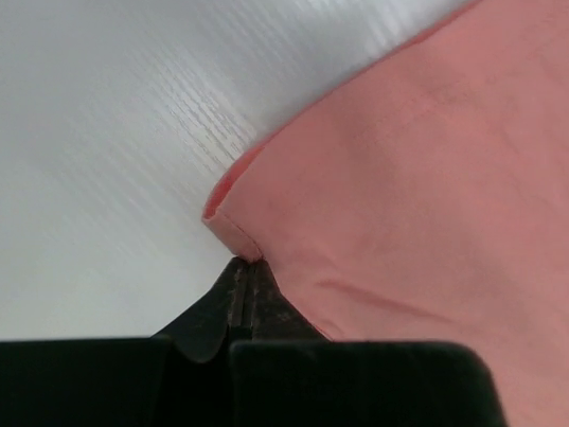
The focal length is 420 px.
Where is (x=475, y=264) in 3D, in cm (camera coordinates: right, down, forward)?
(7.8, 2.1, 17.1)

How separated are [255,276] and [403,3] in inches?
4.14

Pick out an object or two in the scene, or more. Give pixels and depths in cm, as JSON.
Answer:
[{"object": "salmon-pink t-shirt", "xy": [434, 205], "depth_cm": 16.4}]

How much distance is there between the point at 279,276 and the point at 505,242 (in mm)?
93

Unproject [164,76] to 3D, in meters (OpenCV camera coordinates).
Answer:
(-0.047, -0.053, 0.161)

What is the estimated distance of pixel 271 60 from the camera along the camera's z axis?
15.5cm

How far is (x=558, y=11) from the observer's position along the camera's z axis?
0.452 feet

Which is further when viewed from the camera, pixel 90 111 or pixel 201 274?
pixel 201 274

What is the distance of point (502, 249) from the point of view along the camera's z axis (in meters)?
0.17

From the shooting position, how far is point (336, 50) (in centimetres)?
15.1

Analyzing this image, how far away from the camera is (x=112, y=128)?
17.0 centimetres

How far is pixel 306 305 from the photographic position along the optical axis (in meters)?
0.18

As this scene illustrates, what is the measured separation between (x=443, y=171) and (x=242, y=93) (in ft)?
0.27

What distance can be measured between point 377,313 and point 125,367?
0.540 ft

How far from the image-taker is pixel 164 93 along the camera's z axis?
0.16m

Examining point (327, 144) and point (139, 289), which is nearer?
point (327, 144)

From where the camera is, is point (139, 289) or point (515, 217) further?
point (139, 289)

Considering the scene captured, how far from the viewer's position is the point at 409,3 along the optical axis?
14.4 cm
